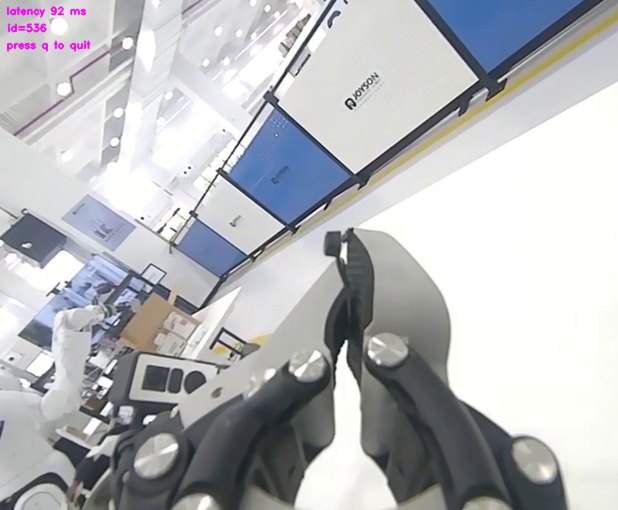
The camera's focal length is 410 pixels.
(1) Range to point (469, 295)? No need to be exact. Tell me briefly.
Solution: Point (469, 295) sits about 0.4 meters away.
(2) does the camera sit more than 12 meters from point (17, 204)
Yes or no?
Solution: No
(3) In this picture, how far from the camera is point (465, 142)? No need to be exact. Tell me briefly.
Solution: Looks like 2.1 meters.
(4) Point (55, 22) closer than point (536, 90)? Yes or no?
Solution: No
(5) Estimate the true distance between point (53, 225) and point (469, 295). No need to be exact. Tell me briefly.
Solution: It comes to 5.5 meters.
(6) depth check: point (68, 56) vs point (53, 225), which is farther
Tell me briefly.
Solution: That's point (68, 56).
